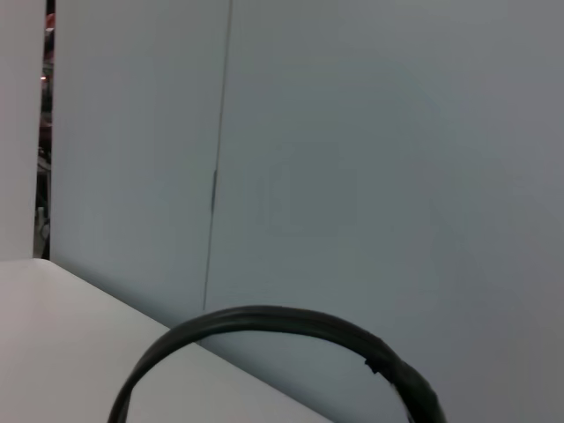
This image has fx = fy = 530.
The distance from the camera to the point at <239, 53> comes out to 55.4 cm.
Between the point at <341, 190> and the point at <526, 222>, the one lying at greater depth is the point at <341, 190>.
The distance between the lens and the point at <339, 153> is 48.0 cm.
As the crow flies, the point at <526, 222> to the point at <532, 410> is 13.6 cm.
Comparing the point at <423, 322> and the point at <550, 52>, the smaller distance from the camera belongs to the point at <550, 52>.
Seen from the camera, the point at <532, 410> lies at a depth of 38.8 cm.
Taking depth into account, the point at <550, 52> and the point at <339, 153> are 18.4 cm apart.
